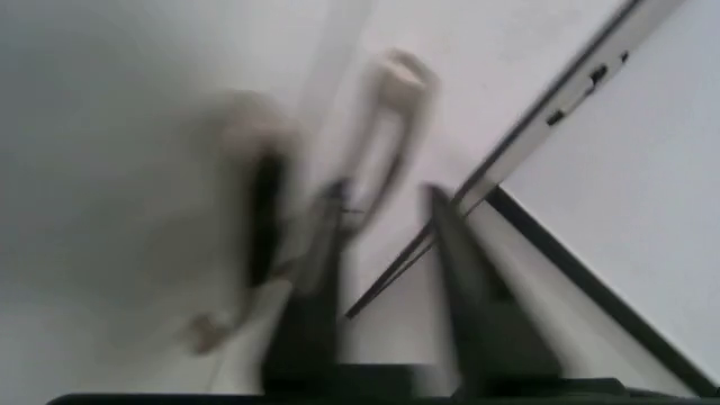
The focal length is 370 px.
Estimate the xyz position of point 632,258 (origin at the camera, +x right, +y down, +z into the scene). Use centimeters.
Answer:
(64.7, 12.2, 85.0)

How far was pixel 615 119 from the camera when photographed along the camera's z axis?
0.745 meters

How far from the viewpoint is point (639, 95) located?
69.8cm

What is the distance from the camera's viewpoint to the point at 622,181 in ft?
2.596

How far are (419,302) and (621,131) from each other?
1.809 feet

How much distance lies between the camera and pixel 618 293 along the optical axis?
2.920 ft

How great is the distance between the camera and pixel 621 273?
88.3 cm

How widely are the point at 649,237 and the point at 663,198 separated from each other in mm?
99

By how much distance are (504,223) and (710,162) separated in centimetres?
42.1

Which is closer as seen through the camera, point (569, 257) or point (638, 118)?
point (638, 118)

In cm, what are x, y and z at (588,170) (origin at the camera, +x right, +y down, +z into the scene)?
(52.1, -8.1, 81.8)

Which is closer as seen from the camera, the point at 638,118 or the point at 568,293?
the point at 638,118

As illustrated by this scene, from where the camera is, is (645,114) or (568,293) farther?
(568,293)

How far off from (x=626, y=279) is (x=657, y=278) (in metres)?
0.066

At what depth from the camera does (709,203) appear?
0.700 metres

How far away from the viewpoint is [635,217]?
811 mm

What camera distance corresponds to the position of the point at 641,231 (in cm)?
81.6

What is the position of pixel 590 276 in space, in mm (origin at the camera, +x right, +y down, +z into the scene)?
(586, 176, 914)

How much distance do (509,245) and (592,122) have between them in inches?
13.48

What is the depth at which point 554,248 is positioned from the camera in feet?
3.098

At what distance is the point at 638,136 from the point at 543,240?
1.067 ft
